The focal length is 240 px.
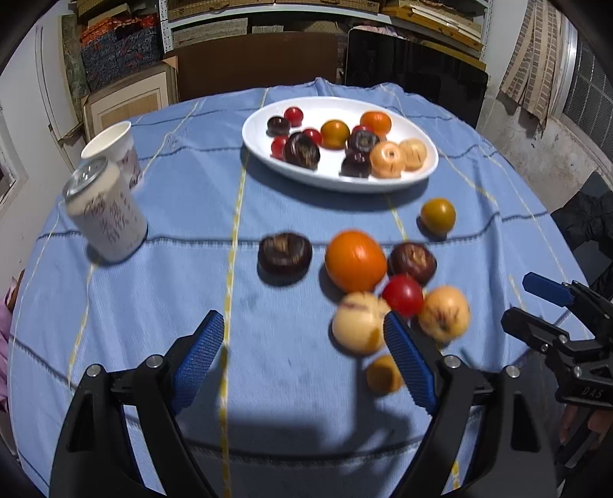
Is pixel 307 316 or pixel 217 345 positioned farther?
pixel 307 316

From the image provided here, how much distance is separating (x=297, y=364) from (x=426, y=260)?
0.126m

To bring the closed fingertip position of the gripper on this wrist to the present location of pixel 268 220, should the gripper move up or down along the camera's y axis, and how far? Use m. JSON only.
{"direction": "up", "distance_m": 0.064}

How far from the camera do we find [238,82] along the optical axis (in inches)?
37.14

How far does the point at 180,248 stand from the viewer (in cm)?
19.3

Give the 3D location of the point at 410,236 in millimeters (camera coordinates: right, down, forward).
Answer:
(104, -15, 211)

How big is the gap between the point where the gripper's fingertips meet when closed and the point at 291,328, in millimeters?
34

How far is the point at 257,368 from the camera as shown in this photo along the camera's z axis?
141mm

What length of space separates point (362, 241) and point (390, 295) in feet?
0.136

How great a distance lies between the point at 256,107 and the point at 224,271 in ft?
1.203

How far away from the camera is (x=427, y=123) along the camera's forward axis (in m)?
0.397

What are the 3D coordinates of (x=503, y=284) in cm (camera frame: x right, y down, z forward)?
(20.3, 3.2, 17.3)

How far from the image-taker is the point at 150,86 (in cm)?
77.9

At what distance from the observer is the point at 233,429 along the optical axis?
0.376 feet

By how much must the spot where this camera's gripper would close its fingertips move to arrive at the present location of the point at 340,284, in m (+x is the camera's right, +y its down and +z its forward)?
(0.025, -0.014, 0.025)

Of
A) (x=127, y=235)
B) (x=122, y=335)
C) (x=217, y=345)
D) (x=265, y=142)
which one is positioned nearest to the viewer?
(x=217, y=345)

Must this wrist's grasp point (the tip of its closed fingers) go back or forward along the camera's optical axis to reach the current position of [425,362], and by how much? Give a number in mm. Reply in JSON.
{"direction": "back", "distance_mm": 60}

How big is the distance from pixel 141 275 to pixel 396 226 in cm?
24.3

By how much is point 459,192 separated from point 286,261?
0.259 meters

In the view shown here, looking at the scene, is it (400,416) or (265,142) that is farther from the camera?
(265,142)

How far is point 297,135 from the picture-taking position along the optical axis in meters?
0.226

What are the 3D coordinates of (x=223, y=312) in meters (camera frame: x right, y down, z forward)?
(-0.059, 0.044, 0.162)

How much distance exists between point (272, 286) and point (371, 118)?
0.873ft

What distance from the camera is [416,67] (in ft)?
2.922

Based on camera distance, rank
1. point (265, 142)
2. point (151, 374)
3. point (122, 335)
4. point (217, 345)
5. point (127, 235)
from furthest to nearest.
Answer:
point (265, 142) → point (127, 235) → point (122, 335) → point (217, 345) → point (151, 374)

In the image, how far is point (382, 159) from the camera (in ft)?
0.764

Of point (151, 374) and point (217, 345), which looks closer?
point (151, 374)
